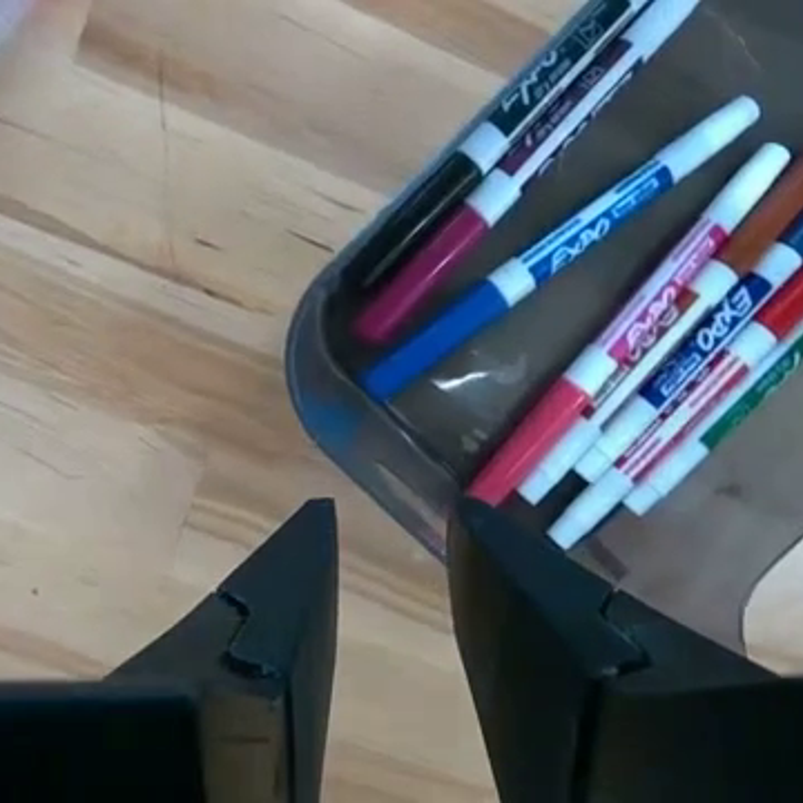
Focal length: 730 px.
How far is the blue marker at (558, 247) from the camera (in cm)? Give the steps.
Physical span ≈ 13.8 cm
Opposite edges: (367, 391), (752, 102)
Span in the image = sqrt((752 - 367)^2 + (391 - 102)^2) = 481 px
Depth = focal length * physical span / span in the image = 730 * 13.8 / 481 = 20.9 cm
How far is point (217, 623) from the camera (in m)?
0.067
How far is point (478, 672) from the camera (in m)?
0.090
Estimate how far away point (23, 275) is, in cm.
20.8
